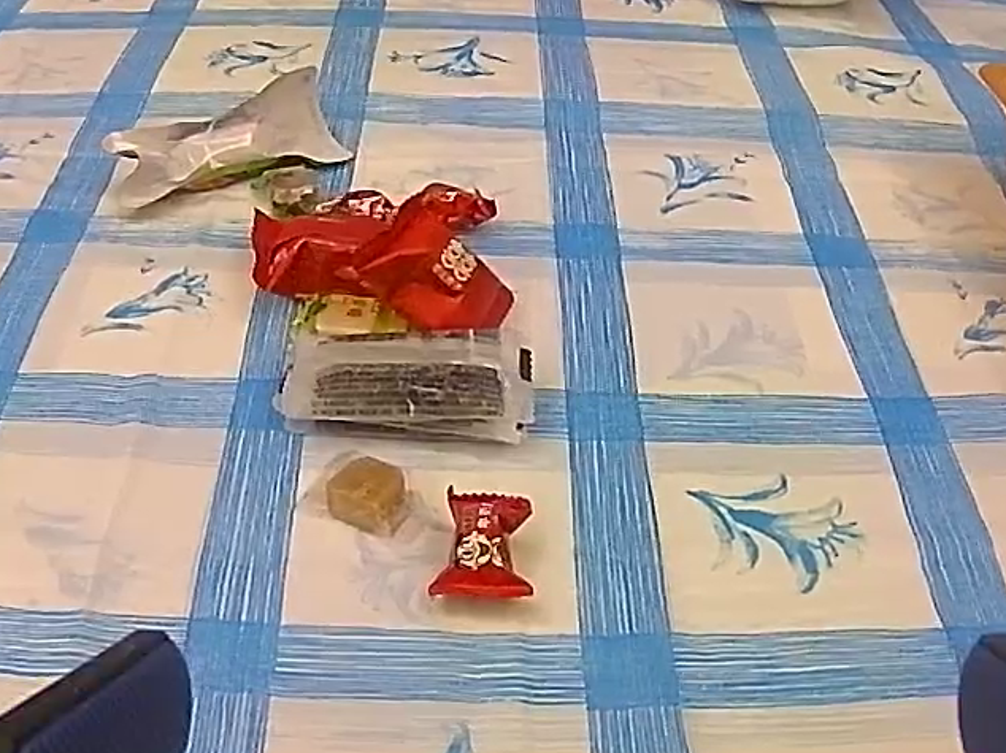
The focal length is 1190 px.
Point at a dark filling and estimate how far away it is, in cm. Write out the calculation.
Pixel: (411, 393)
Edges: (284, 385), (530, 385)
Apparent span = 530 - 284 = 246 px
Real span ≈ 8.5 cm
Distance from the camera = focal length × real span / apparent span = 1190 × 8.5 / 246 = 41.1 cm
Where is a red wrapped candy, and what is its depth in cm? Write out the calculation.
Pixel: (483, 547)
Edges: (480, 601), (485, 492)
Apparent span = √((485 - 480)² + (601 - 492)²) = 109 px
Real span ≈ 3.4 cm
Distance from the camera = focal length × real span / apparent span = 1190 × 3.4 / 109 = 37.1 cm
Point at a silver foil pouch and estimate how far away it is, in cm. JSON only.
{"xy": [229, 140], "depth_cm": 52.0}
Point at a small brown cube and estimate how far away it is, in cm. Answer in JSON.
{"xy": [364, 496], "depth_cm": 37.1}
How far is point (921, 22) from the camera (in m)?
0.732
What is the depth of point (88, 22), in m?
0.649
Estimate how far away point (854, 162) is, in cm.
58.5
